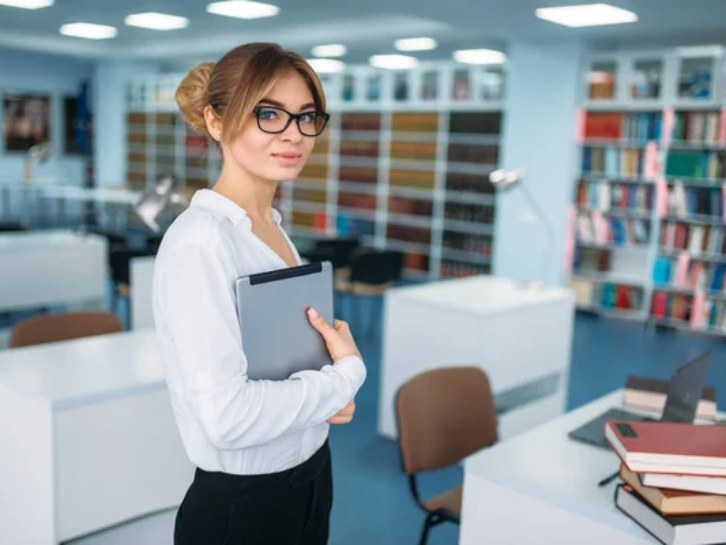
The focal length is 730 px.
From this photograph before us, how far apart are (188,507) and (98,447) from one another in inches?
43.9

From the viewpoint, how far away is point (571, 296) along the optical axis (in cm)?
437

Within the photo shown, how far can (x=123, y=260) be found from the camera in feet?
19.6

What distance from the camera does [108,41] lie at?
1000 cm

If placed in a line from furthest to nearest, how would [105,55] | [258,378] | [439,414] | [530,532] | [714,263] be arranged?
1. [105,55]
2. [714,263]
3. [439,414]
4. [530,532]
5. [258,378]

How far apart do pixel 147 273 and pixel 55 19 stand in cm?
481

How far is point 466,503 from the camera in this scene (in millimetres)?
1879

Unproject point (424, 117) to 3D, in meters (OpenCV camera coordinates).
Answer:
(0.76, -1.93, 9.11)

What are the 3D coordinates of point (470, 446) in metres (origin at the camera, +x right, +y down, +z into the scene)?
(0.38, 0.61, 2.56)

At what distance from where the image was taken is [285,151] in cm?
116

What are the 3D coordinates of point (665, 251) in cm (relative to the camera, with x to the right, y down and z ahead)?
(296, -21, 718)

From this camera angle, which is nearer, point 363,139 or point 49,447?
point 49,447

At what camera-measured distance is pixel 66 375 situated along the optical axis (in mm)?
2327

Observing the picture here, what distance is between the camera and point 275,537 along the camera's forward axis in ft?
4.05

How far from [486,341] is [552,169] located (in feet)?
14.4

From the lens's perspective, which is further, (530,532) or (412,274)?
(412,274)

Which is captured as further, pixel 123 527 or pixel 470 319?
pixel 470 319

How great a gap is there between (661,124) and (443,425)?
556cm

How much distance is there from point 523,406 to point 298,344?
3.06 metres

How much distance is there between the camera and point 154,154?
12.5m

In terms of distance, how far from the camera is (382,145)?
9543mm

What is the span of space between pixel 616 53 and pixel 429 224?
305 cm

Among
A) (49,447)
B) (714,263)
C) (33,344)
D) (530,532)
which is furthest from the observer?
(714,263)
